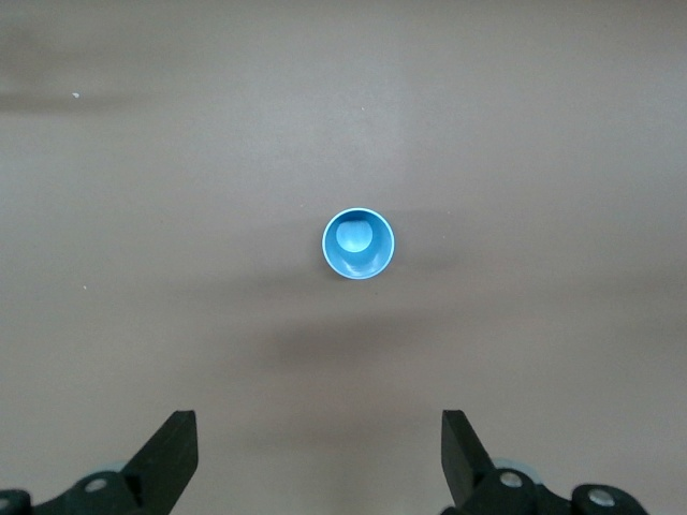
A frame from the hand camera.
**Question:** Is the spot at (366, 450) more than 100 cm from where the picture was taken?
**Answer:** no

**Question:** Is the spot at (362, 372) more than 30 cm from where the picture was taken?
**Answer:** yes

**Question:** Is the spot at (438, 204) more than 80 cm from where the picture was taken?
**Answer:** no

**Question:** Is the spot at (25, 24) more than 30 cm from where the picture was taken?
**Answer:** yes

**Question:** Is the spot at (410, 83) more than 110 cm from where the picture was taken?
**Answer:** no

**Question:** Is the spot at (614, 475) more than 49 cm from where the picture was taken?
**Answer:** yes

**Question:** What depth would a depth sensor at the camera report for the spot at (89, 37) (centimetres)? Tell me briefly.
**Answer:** Roughly 50.5 cm from the viewpoint.

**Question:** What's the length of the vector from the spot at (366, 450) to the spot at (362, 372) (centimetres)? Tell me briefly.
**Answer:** About 12.4 cm, straight-line.

